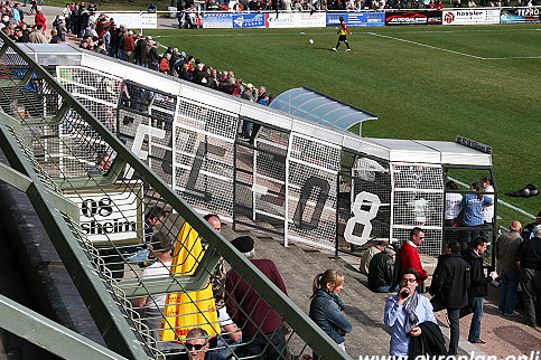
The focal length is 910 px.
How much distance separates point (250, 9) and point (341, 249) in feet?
136

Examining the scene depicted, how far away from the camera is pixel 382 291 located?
14.4 meters

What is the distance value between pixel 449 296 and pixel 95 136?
600cm

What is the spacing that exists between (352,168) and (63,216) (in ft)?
35.4

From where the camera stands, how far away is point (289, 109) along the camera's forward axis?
19943mm

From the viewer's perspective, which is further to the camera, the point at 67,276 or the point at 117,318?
the point at 67,276

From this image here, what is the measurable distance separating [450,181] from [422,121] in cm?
1230

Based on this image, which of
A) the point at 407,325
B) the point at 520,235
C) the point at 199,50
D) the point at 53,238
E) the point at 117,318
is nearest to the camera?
the point at 117,318

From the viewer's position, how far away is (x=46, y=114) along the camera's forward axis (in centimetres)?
965

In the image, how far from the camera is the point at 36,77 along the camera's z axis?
1039cm

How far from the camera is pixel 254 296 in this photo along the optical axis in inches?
326

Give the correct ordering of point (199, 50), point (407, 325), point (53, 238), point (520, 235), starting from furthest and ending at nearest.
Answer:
point (199, 50)
point (520, 235)
point (407, 325)
point (53, 238)

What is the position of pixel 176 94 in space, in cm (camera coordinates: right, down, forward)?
(-166, -152, 1613)

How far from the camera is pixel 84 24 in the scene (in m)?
41.3

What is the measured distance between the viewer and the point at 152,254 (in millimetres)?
5706

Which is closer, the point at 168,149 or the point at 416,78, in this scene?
the point at 168,149

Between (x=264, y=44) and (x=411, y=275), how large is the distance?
118 feet

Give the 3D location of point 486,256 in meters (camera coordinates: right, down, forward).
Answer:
(3.76, 1.34, 15.93)

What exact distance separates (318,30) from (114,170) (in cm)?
4550

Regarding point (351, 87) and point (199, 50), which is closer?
point (351, 87)

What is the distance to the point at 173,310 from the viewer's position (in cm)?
724

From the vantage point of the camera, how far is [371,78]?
36237mm

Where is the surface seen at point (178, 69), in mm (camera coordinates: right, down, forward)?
(-2790, -3352, 27698)
